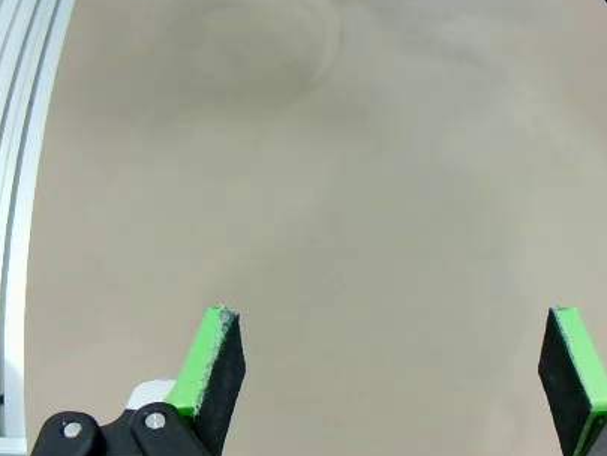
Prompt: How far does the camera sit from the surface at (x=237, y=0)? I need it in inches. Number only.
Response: 17.8

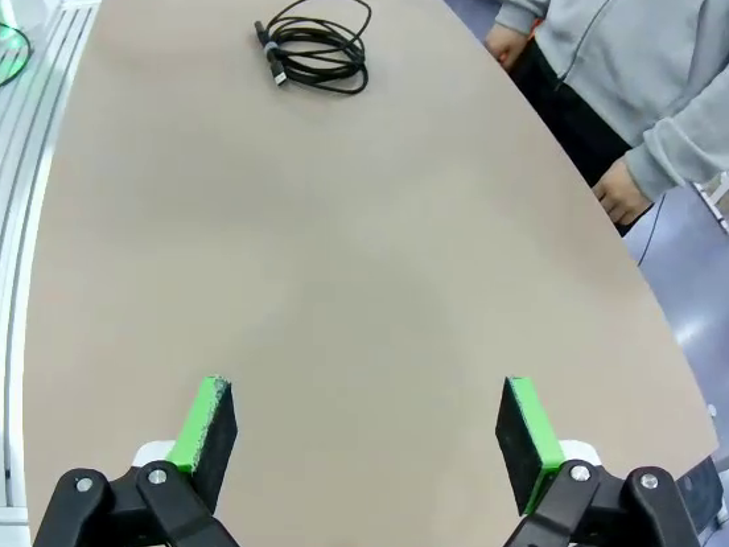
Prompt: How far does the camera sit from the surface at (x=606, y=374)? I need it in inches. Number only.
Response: 15.6

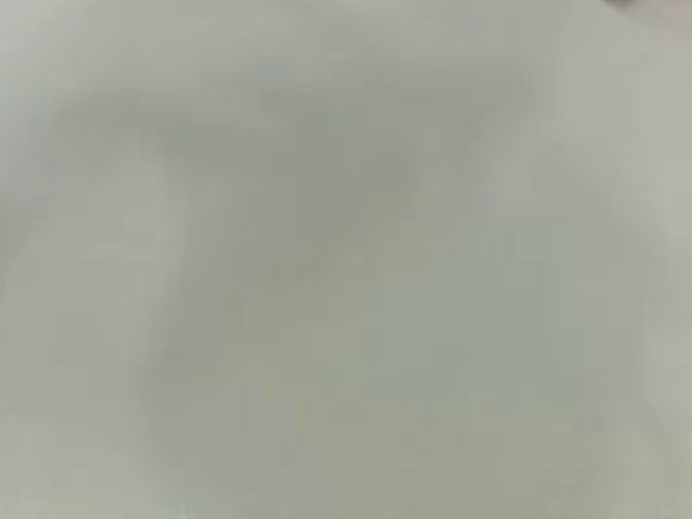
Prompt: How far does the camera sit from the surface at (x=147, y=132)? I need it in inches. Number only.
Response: 16.7

